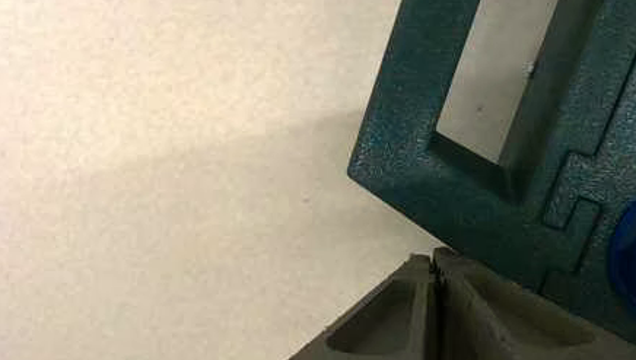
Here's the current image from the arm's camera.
Measured from the camera, the farther of the spot at pixel column 326, row 271 and the spot at pixel column 553, row 185 is the spot at pixel column 326, row 271.
The photo places the spot at pixel column 509, row 204 at a depth of 12 cm.
From the spot at pixel column 553, row 185 to the spot at pixel column 22, row 295 it is 21 cm.
Along the camera's viewing axis, the spot at pixel column 22, row 295 is 26 cm out.
Of the spot at pixel column 506, row 86 and the spot at pixel column 409, row 66, the more remote from the camera is the spot at pixel column 506, row 86.
In this image, the depth of the spot at pixel column 164, row 41 is roughly 22 cm.
The vector from the spot at pixel column 409, row 66 to the spot at pixel column 506, row 86 has a length of 8 cm.
The vector from the spot at pixel column 509, row 204 to the spot at pixel column 326, row 271 has a length of 11 cm.
